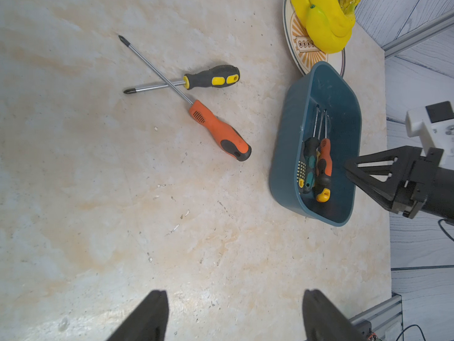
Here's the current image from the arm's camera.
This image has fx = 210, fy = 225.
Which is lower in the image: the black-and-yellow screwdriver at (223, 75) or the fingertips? the fingertips
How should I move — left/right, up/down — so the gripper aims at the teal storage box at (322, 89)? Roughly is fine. 0.18 metres right, 0.05 metres up
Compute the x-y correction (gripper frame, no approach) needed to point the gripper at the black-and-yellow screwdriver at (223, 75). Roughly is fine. 0.01 metres left, 0.07 metres up
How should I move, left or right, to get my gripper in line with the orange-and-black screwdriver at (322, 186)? right
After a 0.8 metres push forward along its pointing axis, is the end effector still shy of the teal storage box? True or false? false
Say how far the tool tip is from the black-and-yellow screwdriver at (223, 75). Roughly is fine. ~0.26 metres
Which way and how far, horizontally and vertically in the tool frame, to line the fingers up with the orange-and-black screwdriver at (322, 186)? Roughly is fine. 0.16 metres right, 0.09 metres down
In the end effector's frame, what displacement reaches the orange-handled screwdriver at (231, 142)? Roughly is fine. 0.00 metres right, 0.00 metres up, 0.20 metres forward
